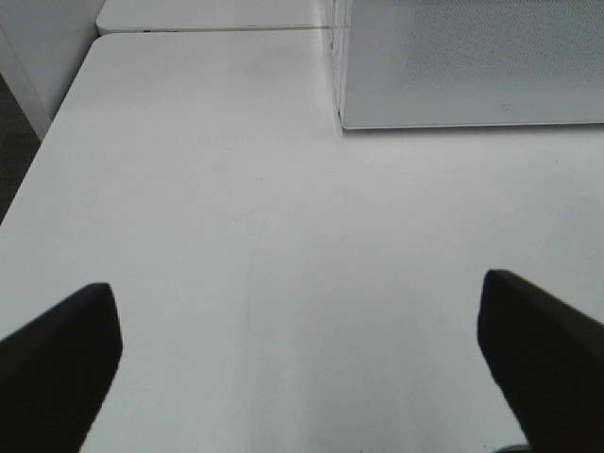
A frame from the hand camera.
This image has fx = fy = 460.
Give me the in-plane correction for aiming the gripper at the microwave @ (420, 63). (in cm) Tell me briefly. 12.5cm right and 3.9cm up to line up with the microwave.
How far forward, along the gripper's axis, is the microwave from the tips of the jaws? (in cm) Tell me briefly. It's 38.1cm.
